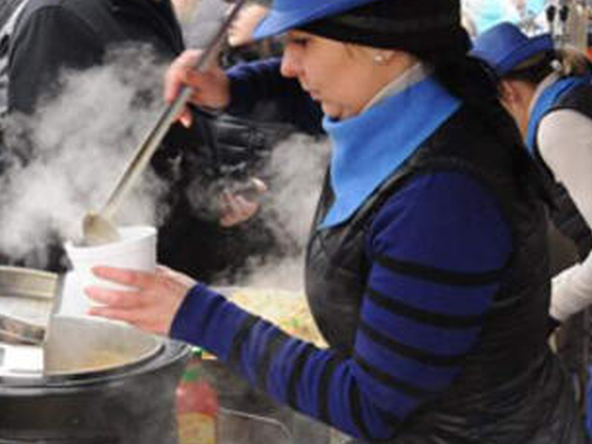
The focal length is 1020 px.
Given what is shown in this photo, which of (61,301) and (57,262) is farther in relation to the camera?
(57,262)

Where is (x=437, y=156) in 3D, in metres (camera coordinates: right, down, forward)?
(0.21, -0.10, 1.53)

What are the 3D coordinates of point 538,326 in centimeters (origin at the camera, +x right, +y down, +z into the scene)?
(41, 18, 177)

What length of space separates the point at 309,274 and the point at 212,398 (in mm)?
524

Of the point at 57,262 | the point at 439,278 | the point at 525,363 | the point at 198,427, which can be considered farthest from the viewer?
the point at 57,262

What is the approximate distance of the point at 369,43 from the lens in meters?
1.54

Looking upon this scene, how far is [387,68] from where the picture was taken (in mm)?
1612

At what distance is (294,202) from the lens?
3836 mm

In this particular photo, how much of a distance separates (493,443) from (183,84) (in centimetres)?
96

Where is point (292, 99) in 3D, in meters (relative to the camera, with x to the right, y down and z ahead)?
(-0.01, -0.30, 2.53)

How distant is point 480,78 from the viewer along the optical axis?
5.46ft

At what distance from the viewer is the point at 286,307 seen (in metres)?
2.49

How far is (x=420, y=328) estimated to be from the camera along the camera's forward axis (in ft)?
4.82

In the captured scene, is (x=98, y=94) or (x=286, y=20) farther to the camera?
(x=98, y=94)

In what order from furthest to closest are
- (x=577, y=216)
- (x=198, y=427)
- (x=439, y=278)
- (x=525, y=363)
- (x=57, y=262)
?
(x=577, y=216) > (x=57, y=262) > (x=198, y=427) > (x=525, y=363) > (x=439, y=278)

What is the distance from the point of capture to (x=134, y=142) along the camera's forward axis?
317 cm

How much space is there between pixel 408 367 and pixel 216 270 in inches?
88.4

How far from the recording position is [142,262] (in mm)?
1450

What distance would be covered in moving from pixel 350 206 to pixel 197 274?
2120 millimetres

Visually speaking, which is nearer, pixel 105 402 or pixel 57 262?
pixel 105 402

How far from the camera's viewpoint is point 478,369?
5.59ft

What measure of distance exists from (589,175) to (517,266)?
1.19m

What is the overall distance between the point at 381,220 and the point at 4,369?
62 cm
